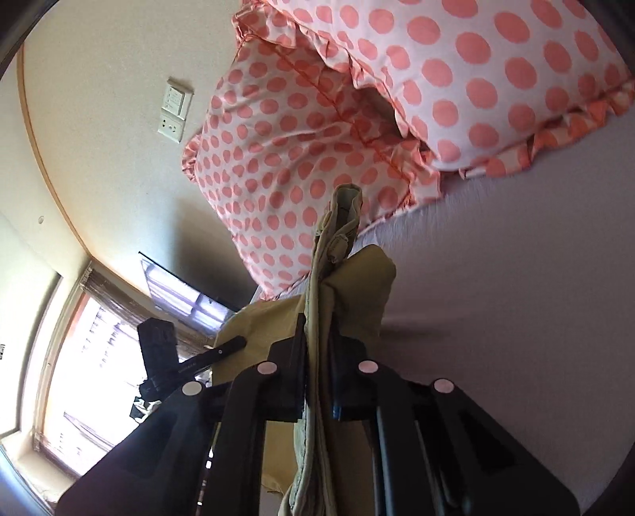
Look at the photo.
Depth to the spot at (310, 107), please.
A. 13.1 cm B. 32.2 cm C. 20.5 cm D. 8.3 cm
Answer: B
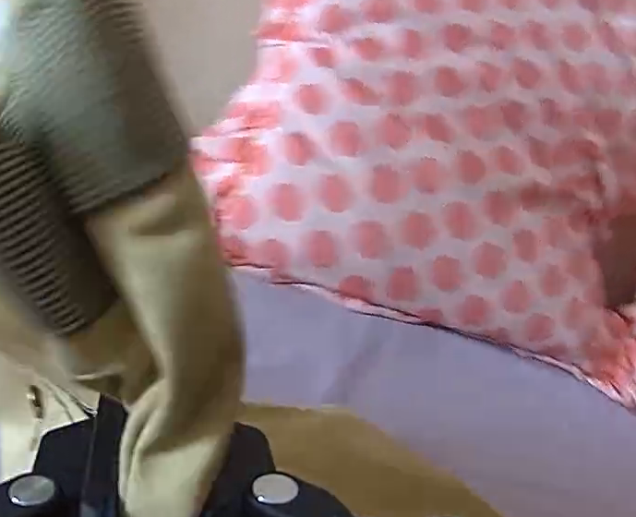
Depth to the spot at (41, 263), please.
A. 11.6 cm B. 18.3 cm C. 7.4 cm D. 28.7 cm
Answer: C
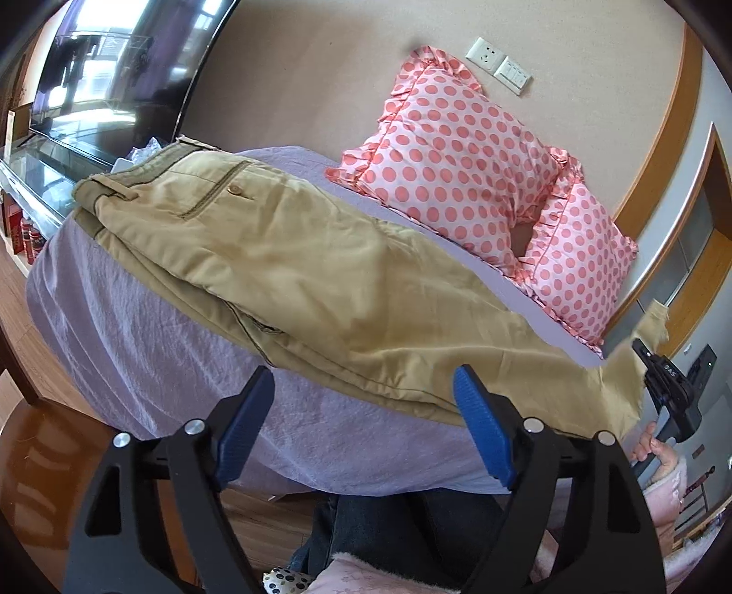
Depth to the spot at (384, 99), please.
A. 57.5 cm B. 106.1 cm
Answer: A
